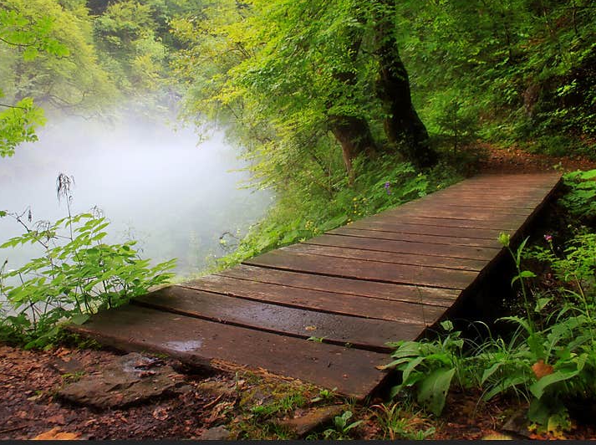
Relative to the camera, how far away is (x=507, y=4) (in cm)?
749

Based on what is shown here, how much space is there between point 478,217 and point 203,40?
35.6 ft

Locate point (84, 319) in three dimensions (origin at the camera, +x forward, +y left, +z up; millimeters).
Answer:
(2144, 1078, -486)

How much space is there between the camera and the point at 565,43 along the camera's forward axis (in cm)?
784

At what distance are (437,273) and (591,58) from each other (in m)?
7.78

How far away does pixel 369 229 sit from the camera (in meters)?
4.12

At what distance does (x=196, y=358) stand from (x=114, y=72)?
35792 mm

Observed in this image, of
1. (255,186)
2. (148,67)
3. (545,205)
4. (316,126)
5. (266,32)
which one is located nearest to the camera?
(545,205)

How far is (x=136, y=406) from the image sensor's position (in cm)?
142

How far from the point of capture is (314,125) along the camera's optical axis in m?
9.18

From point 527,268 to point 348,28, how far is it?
168 inches

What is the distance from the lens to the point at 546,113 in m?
8.63

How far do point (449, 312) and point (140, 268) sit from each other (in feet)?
5.57

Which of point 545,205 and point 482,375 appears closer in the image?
point 482,375

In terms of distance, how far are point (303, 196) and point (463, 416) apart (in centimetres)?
879

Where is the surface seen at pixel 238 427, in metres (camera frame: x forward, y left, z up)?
(1.28, 0.18, -0.61)

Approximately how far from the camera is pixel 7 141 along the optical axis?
4090mm

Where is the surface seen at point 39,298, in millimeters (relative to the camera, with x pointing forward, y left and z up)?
(2259, 1375, -402)

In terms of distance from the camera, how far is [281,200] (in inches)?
442

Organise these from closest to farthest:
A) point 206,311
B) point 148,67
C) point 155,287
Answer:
point 206,311
point 155,287
point 148,67

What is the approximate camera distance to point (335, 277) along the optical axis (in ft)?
9.08

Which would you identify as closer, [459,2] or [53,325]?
[53,325]
